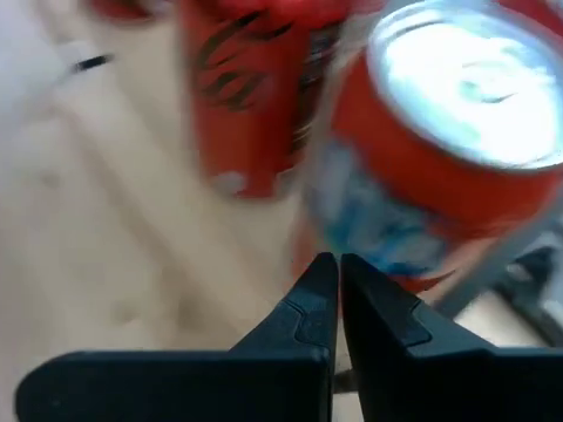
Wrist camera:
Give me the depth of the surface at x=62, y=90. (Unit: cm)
about 41.0 centimeters
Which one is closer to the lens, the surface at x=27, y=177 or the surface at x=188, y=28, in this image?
the surface at x=188, y=28
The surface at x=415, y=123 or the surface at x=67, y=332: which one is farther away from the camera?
the surface at x=67, y=332
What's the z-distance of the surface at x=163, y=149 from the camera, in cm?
about 38.8 centimeters
